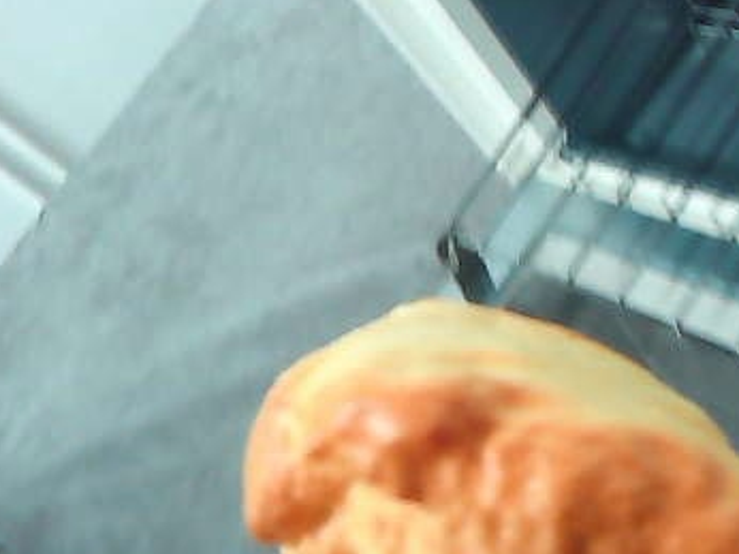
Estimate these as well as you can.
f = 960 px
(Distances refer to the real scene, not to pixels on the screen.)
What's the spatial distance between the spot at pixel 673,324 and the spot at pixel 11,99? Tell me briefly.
roughly 125.8 cm
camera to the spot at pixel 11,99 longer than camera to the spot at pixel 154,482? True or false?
True
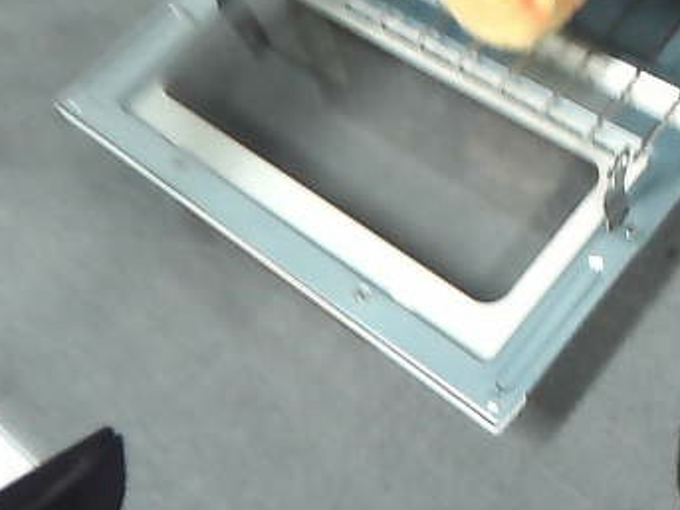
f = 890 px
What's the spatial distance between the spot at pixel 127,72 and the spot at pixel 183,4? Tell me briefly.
roughly 5.3 cm
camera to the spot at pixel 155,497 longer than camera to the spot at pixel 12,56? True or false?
False
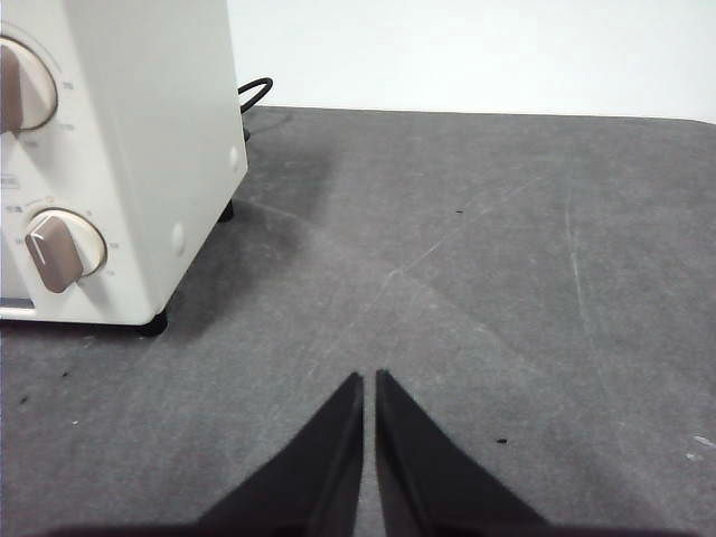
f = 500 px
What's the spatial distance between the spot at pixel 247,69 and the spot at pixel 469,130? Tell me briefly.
roughly 29.1 cm
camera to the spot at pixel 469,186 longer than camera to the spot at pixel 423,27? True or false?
False
